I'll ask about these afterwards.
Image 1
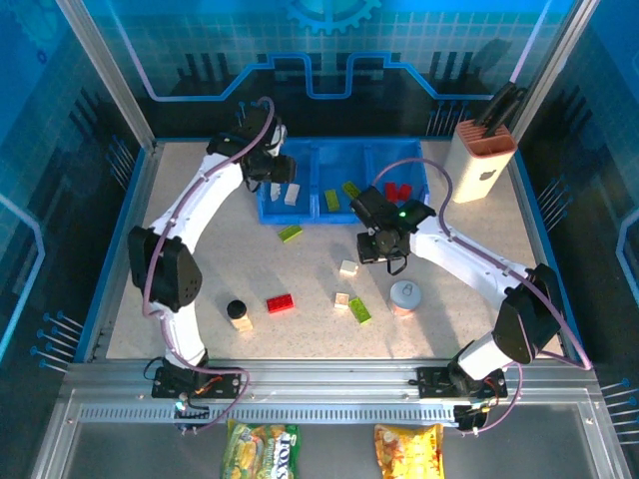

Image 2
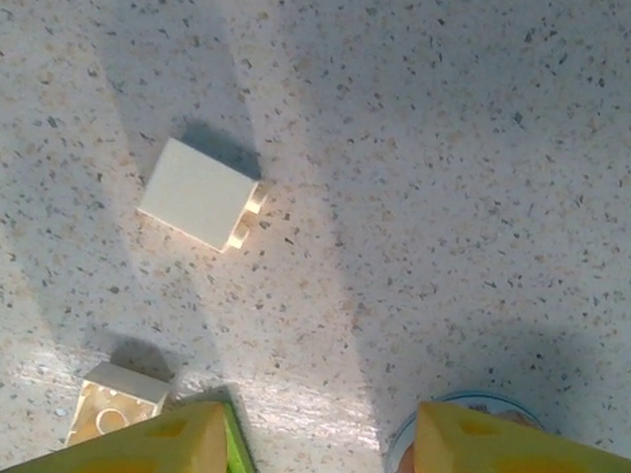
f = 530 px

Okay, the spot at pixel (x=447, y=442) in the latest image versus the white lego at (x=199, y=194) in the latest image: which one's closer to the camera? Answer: the spot at pixel (x=447, y=442) in the latest image
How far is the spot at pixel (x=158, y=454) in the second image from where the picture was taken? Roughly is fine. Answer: 7 centimeters
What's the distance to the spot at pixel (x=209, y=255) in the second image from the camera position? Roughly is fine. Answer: 22 centimeters
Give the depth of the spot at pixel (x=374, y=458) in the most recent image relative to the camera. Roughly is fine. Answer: 23 centimeters
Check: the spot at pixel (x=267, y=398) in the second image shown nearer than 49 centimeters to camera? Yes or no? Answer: yes
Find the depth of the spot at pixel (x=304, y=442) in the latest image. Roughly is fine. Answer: 23 centimeters
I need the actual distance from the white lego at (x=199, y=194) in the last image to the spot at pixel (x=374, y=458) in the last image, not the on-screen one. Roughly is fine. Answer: 14 centimeters
